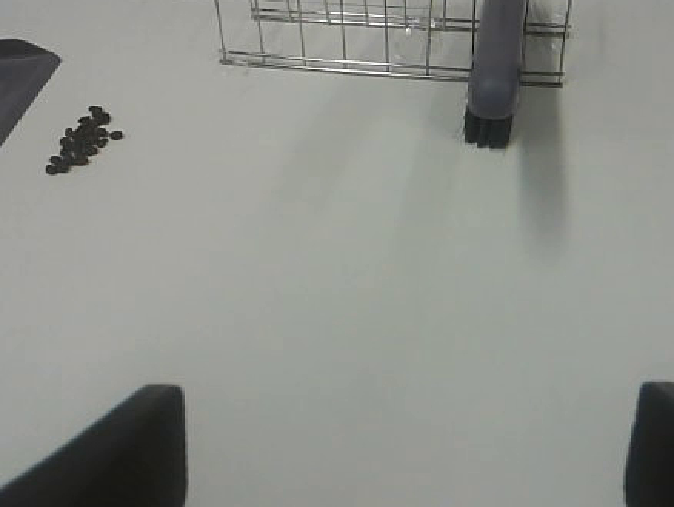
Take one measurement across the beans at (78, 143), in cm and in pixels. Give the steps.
Physical span ≈ 6.4 cm
Endpoints: (46, 168), (110, 119)
Span in pixels = sqrt((110 - 46)^2 + (168 - 119)^2) = 81 px
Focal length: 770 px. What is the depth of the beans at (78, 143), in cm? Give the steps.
Distance from the camera = focal length * physical span / span in pixels = 770 * 6.4 / 81 = 60.8 cm
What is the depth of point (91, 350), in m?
0.451
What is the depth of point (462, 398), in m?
0.425
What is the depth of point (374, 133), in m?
0.599
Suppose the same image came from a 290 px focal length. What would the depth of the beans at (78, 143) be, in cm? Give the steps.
Distance from the camera = focal length * physical span / span in pixels = 290 * 6.4 / 81 = 22.9 cm
